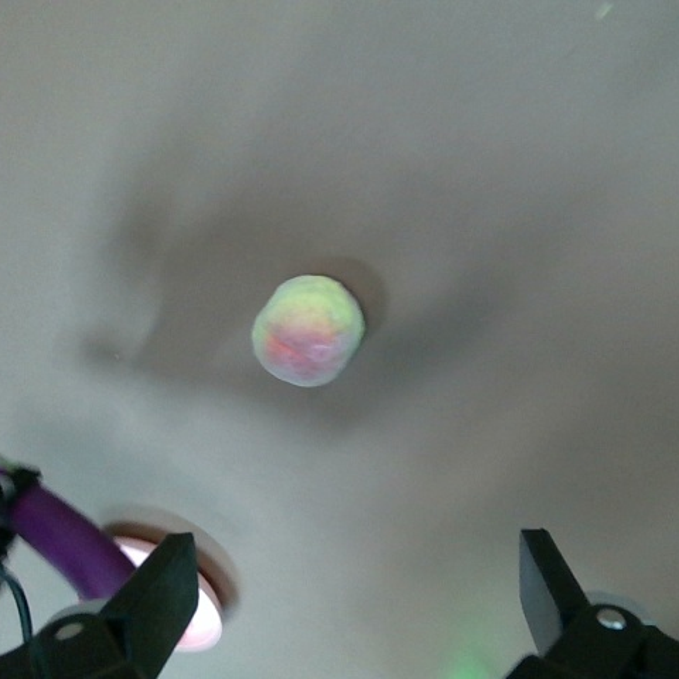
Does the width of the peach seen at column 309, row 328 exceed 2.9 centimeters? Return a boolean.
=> True
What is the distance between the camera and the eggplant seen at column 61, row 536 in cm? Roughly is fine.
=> Approx. 40 centimeters.
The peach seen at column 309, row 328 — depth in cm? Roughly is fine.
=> Approx. 36 centimeters.
